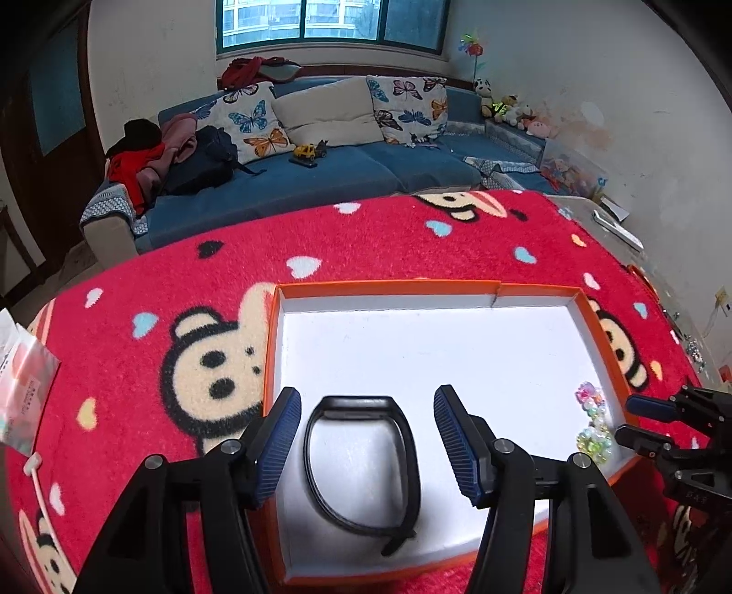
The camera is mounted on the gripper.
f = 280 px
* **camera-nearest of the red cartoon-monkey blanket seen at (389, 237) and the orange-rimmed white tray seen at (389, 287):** the orange-rimmed white tray
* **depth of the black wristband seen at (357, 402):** 155 mm
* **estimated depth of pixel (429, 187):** 1208 mm
